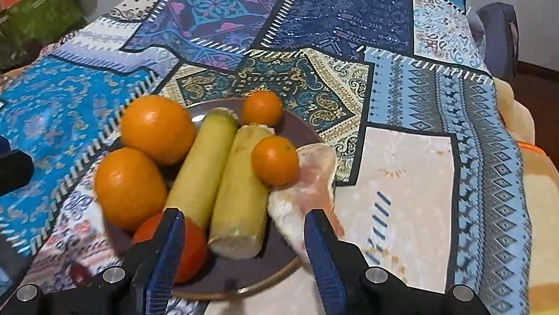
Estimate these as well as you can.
**Is the small orange at (274, 156) more than 0.61 inches in width? Answer in JSON.**
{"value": true}

**From where this photo was taken, how far away is the small orange at (274, 156) in inches? Answer in JSON.**
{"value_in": 8.0}

**What's the as-the-crow-flies distance from the dark plate at (222, 278) to the small orange at (274, 156) in inches? Answer in JSON.**
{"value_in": 3.6}

